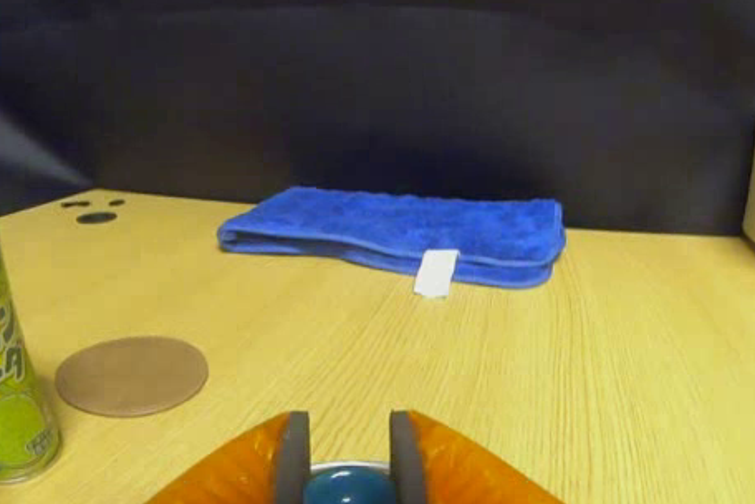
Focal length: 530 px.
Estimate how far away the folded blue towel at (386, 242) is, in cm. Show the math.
Actual size ≈ 38.1 cm
Edge pixels: (219, 234), (561, 251)
Apparent size = sqrt((561 - 219)^2 + (251 - 234)^2) = 342 px
Depth = focal length * actual size / apparent size = 530 * 38.1 / 342 = 59.0 cm
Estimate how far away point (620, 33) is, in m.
0.52
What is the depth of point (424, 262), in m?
0.52
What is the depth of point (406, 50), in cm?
60.4
